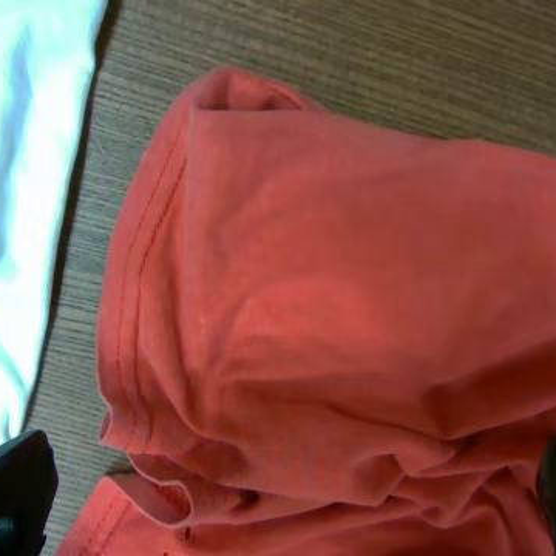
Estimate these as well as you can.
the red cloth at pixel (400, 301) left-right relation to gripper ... Right
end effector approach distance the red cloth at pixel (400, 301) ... 97 mm
